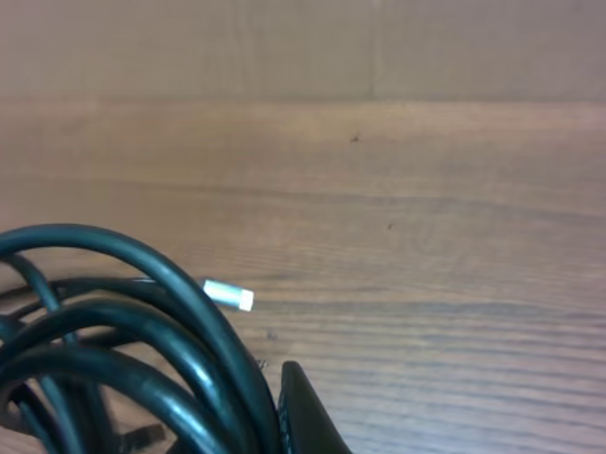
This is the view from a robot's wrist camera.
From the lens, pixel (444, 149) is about 16.5 inches away.
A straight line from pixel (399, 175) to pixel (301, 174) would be 3.7 inches long.
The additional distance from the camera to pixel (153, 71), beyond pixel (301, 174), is 4.4 inches.
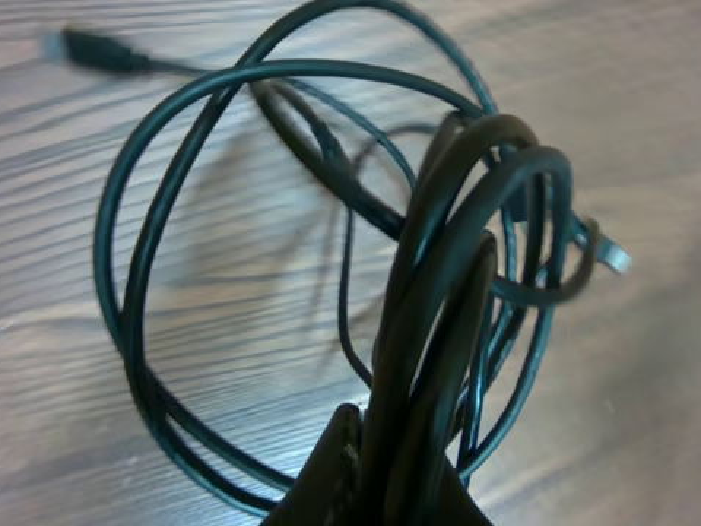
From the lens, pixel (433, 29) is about 10.2 inches away.
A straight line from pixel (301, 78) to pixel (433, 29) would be 3.1 inches long.
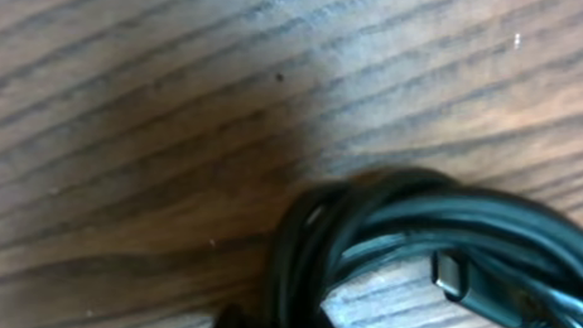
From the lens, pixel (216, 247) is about 3.8 inches away.
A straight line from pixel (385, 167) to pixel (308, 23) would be 1.5 inches long.
